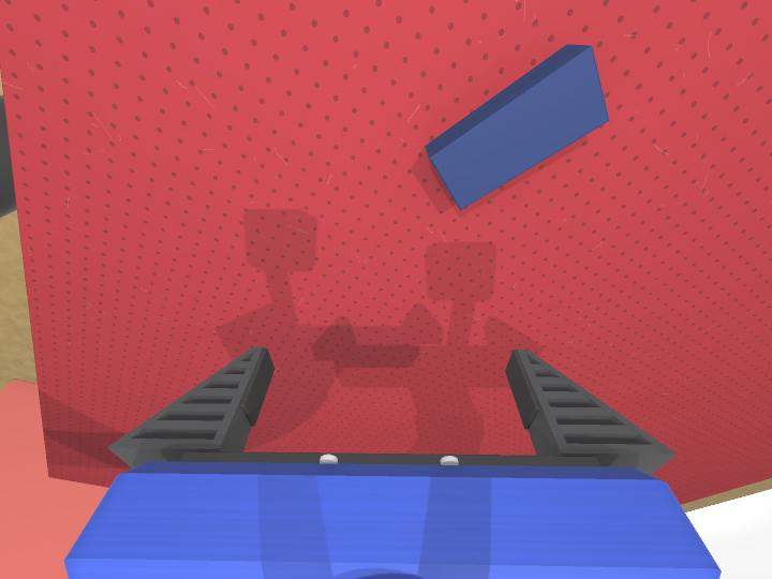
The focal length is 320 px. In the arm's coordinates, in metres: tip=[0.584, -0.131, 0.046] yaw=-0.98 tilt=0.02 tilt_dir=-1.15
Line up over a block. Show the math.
Block: pixel (521, 125)
Spot straight below the gripper: (387, 240)
Error right in the image ~ 0.062 m
Error up in the image ~ 0.076 m
Image right, in the arm's axes = (cos(yaw), sin(yaw)) = (cos(-0.98), sin(-0.98)) = (0.557, -0.830)
Image up, in the arm's axes = (-sin(yaw), cos(yaw)) = (0.830, 0.557)
Move = error right * image right + error up * image up = 0.062 * (0.557, -0.830) + 0.076 * (0.830, 0.557) = (0.098, -0.009) m
Goal = tip + move = (0.584, -0.131) + (0.098, -0.009) = (0.682, -0.140) m
Length of the move = sqrt(0.098**2 + (-0.009)**2) = 0.098 m
Lined up already (within 0.02 m)? 0.098 >= 0.02, so no
